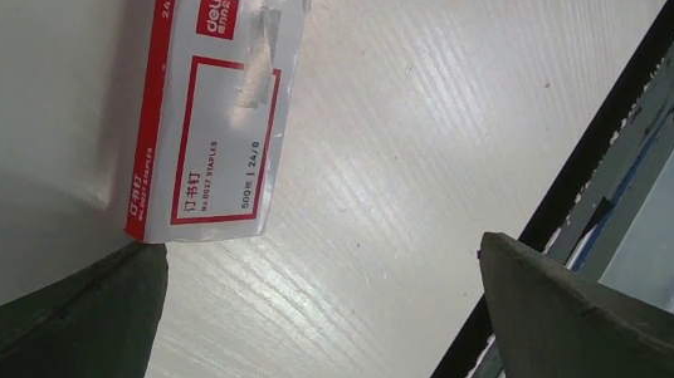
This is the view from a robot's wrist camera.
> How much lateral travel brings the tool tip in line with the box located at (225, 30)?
0.9 in to the left.
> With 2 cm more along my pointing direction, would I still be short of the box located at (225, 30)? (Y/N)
Y
